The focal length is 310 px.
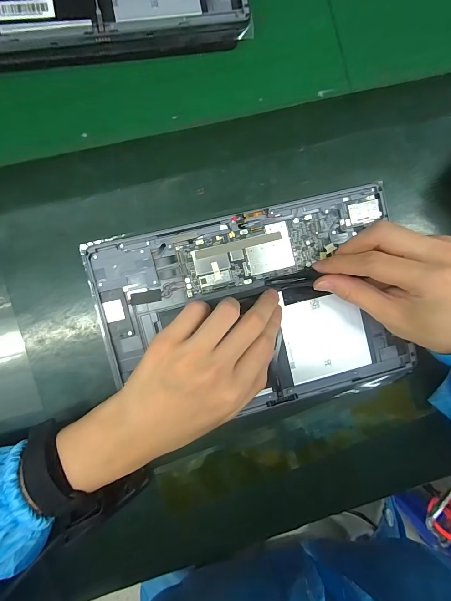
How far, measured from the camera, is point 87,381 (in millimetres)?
271

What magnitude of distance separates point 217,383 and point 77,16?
0.316 meters

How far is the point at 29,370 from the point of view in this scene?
0.266 metres

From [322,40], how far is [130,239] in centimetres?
27.7

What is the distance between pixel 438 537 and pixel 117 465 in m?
0.774

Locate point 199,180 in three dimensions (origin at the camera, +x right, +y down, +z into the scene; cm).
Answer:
(-2.4, -10.8, 27.7)

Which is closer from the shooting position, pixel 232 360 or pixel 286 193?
pixel 232 360

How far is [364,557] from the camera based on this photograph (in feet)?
0.916

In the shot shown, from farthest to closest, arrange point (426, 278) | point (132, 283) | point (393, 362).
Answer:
point (393, 362)
point (132, 283)
point (426, 278)

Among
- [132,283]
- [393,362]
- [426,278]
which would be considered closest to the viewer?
[426,278]

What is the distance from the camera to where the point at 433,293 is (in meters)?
0.202

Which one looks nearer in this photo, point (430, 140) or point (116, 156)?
point (116, 156)

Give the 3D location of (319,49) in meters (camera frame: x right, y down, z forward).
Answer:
(0.094, -0.250, 0.304)

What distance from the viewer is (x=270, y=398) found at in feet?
0.870

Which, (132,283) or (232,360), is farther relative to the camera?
(132,283)

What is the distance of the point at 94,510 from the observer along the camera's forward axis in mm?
226

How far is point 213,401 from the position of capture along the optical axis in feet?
0.658

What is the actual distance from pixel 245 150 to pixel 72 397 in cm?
26.9

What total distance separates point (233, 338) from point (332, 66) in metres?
0.291

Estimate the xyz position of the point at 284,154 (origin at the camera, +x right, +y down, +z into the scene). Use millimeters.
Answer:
(54, -135, 281)

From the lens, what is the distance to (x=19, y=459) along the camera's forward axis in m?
0.220

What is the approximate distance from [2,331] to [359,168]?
14.00 inches

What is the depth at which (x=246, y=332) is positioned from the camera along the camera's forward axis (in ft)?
0.683
